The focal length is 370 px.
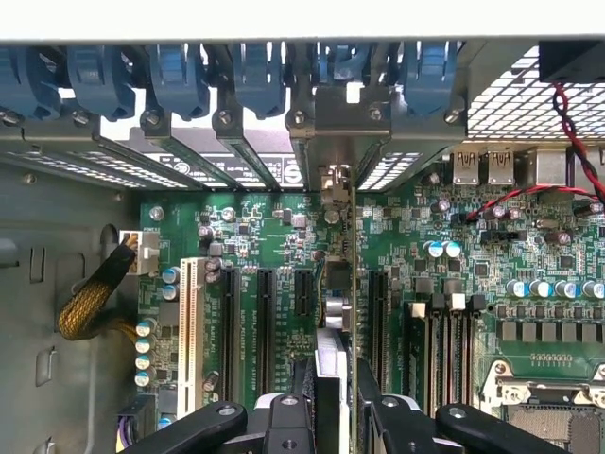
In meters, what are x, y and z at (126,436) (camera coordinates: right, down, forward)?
(-0.086, 0.101, 0.181)

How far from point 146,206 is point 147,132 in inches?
4.75

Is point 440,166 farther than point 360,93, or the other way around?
point 440,166

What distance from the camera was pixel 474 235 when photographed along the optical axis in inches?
8.10

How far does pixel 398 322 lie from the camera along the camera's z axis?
20.7cm

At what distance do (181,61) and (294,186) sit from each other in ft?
0.40

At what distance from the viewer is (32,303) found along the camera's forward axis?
146 mm

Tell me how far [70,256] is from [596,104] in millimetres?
217

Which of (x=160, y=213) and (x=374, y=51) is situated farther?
(x=160, y=213)

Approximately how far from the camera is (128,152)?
4.83 inches

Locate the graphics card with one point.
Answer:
(352, 285)

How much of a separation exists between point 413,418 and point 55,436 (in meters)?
0.15

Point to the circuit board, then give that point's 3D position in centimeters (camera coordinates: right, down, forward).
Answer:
(266, 237), at (-2.0, 0.4, 21.2)

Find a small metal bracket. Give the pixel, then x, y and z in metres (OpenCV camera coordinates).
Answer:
(331,189), at (0.013, -0.018, 0.163)

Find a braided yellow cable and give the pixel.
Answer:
(90, 303)

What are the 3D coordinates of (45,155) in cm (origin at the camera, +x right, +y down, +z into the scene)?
(-8.3, -2.5, 12.0)

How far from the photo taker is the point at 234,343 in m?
0.21

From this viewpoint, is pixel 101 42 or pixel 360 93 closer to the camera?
pixel 101 42

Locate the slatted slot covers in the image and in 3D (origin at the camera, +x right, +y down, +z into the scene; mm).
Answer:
(190,161), at (-41, -26, 137)

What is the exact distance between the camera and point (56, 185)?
0.16 meters

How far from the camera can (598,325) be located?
0.641 ft

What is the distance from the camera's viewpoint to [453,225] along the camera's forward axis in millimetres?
207
